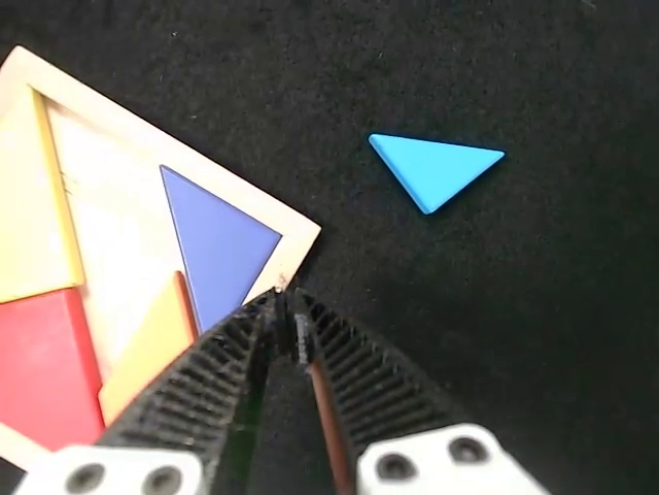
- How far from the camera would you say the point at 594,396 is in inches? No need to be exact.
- Around 7 in
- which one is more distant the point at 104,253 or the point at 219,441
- The point at 104,253
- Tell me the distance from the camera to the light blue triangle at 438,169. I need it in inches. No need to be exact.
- Around 6 in
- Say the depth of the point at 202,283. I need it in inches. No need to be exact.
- Around 6 in
